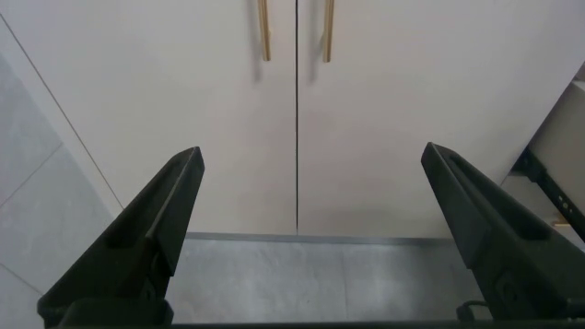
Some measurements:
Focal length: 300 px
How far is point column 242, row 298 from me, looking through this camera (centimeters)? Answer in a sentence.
Point column 242, row 298 is at a depth of 71.6 cm.
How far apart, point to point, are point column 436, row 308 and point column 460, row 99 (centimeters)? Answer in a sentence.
The straight-line distance between point column 436, row 308 and point column 460, row 99 is 50.5 cm.
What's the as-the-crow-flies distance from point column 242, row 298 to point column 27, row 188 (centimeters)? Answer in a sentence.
In the real scene, point column 242, row 298 and point column 27, row 188 are separated by 48.0 cm, point to point.
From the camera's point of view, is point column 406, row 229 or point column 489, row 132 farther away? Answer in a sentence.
As for point column 489, row 132 and point column 406, row 229, the farther away is point column 406, row 229.
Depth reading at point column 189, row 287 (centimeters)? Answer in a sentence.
The camera is separated from point column 189, row 287 by 73.0 cm.
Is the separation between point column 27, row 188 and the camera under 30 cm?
no
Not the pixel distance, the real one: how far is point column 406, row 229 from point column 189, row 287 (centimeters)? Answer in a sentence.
distance from point column 406, row 229 to point column 189, row 287 is roughly 53.5 cm
